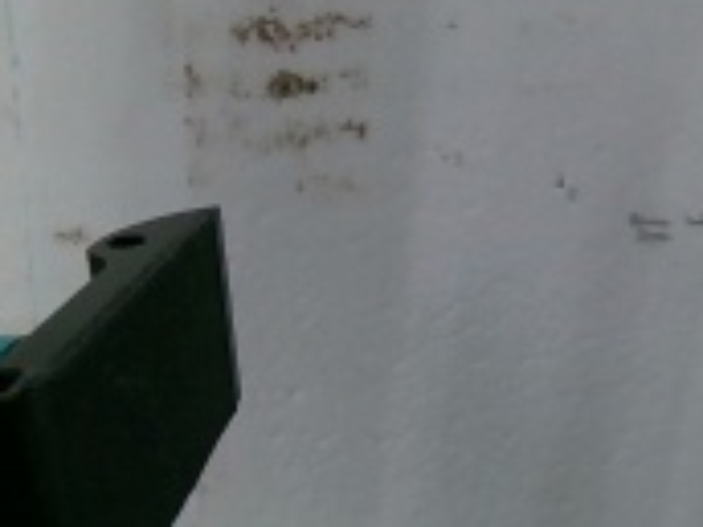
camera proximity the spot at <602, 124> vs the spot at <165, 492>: The spot at <165, 492>
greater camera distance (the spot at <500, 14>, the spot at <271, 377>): The spot at <271, 377>
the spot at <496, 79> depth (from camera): 179 millimeters
